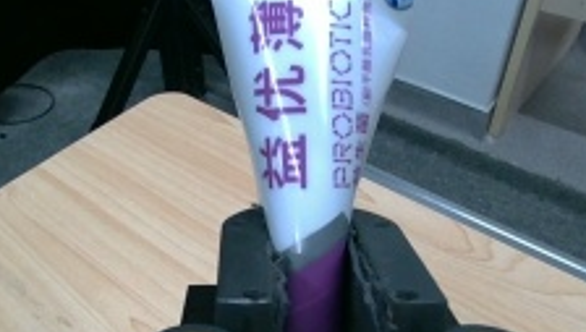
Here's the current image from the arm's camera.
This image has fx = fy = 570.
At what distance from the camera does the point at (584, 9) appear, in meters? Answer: 1.172 meters
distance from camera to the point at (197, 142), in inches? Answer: 17.1 inches
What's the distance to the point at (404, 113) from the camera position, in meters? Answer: 1.498 meters
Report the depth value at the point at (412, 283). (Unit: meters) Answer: 0.079 meters
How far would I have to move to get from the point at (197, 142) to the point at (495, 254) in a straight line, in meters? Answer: 0.225 meters
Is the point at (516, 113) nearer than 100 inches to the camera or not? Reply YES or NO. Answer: YES
